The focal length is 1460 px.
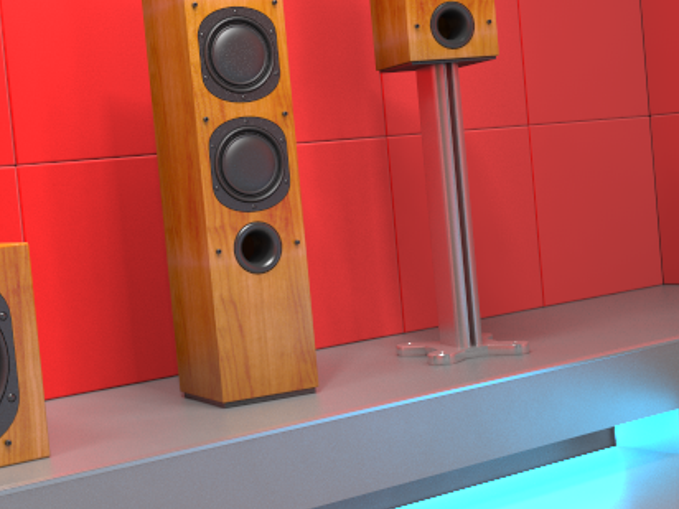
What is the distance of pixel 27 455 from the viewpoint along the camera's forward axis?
7.97 ft

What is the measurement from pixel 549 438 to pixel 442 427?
0.29 m

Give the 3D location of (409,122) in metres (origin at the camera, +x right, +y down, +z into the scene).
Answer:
(0.18, -0.34, 3.72)

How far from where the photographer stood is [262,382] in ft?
9.24

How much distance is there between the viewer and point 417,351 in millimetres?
3261

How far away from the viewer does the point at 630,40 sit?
422cm

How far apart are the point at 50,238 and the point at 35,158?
6.7 inches

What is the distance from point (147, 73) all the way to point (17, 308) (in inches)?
38.7

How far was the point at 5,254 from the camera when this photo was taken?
241 cm

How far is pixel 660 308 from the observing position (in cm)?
372

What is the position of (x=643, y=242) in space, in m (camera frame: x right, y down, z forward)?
(0.89, -0.03, 4.25)

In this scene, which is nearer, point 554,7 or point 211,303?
point 211,303

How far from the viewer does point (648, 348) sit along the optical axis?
121 inches

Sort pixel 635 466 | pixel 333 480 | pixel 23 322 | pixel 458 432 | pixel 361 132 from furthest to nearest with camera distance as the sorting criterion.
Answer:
1. pixel 361 132
2. pixel 635 466
3. pixel 458 432
4. pixel 333 480
5. pixel 23 322

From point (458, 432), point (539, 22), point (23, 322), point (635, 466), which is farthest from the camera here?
point (539, 22)

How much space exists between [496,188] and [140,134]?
108cm

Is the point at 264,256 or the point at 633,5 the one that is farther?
the point at 633,5

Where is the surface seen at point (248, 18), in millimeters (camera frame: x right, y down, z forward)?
(-174, -449, 2785)

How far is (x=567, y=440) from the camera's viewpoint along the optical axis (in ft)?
10.6

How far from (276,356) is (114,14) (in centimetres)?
90

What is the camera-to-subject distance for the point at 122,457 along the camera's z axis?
2.39 meters

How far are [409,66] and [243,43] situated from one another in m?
0.48

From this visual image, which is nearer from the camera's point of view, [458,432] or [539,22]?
[458,432]
